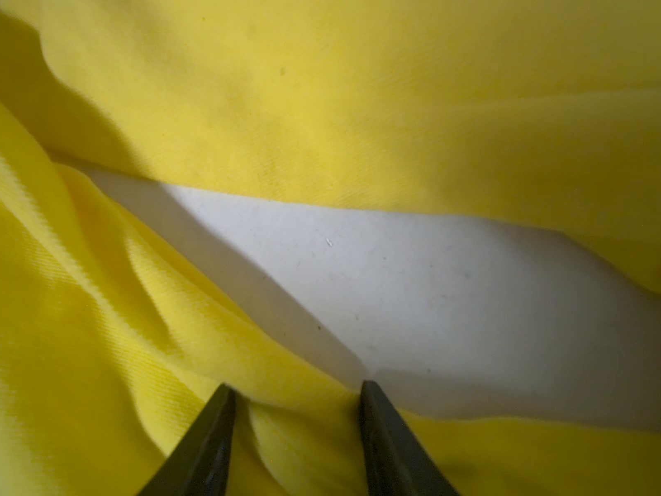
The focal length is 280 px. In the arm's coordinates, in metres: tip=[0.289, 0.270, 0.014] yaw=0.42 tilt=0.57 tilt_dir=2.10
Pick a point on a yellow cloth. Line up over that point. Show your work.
Yellow cloth: pixel (67, 343)
Where the gripper would land: (292, 400)
Gap right in the picture ≈ -0.078 m
Gap up in the picture ≈ 0.017 m
Picture right, in the arm's axes = (cos(yaw), sin(yaw)) = (cos(0.42), sin(0.42)) = (0.913, 0.408)
Picture up, in the arm's axes = (-sin(yaw), cos(yaw)) = (-0.408, 0.913)
Move = gap right × picture right + gap up × picture up = -0.078 × (0.913, 0.408) + 0.017 × (-0.408, 0.913) = (-0.078, -0.016) m
Goal = tip + move = (0.289, 0.270) + (-0.078, -0.016) = (0.211, 0.254) m
Distance to move = √((-0.078)² + (-0.016)²) = 0.080 m
Lined up before moving (within 0.02 m)? 0.080 ≥ 0.02, so no
